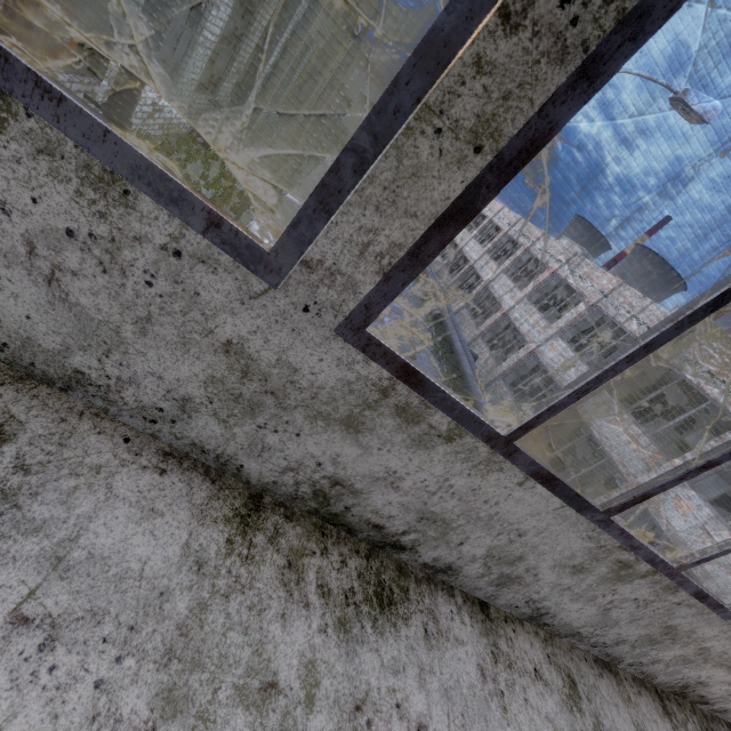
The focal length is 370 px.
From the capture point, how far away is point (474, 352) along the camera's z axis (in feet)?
75.9

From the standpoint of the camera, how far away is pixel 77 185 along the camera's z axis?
2.95 feet

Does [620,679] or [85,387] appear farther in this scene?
[620,679]

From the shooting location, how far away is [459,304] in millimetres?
27812

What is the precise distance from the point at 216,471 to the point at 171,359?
1.74 feet

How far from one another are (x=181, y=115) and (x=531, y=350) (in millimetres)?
19472

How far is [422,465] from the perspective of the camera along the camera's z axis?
1.45 m

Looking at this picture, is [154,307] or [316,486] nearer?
[154,307]

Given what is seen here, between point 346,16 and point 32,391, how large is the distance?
3422 cm

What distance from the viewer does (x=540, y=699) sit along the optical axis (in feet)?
6.16

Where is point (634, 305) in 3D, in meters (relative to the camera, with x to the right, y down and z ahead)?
(11.65, -2.60, 15.84)

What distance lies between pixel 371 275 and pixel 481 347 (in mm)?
22988

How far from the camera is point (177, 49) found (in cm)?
1360

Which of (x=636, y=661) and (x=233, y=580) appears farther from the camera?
(x=636, y=661)

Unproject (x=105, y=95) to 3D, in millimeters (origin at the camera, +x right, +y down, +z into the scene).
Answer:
(-7498, -7795, 10547)

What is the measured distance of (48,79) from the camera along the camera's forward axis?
0.80 meters

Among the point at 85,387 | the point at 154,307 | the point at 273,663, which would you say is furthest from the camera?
the point at 85,387

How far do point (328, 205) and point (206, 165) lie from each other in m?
18.0

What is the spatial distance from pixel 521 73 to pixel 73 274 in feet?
4.04

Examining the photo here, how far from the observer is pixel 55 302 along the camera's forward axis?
1074 millimetres

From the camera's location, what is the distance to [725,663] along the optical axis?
101 inches

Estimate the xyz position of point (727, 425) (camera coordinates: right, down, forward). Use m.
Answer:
(16.13, 2.68, 16.31)

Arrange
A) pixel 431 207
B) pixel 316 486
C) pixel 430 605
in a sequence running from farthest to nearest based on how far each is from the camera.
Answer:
pixel 430 605 → pixel 316 486 → pixel 431 207
